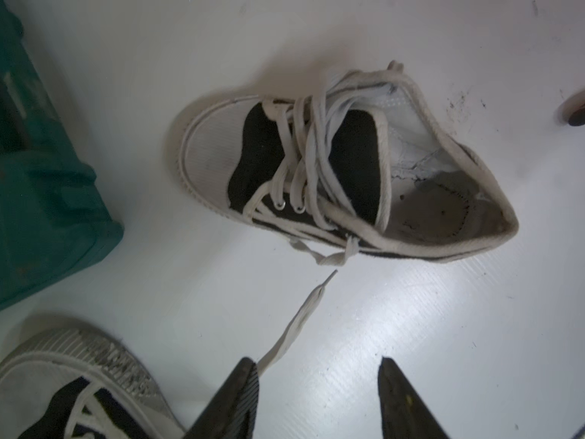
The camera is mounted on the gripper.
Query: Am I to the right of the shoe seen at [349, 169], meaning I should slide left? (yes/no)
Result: no
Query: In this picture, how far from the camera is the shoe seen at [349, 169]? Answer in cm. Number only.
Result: 14.2
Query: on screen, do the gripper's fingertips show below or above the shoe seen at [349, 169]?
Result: below
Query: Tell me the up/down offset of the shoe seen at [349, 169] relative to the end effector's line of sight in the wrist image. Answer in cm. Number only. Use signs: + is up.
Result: 5.1
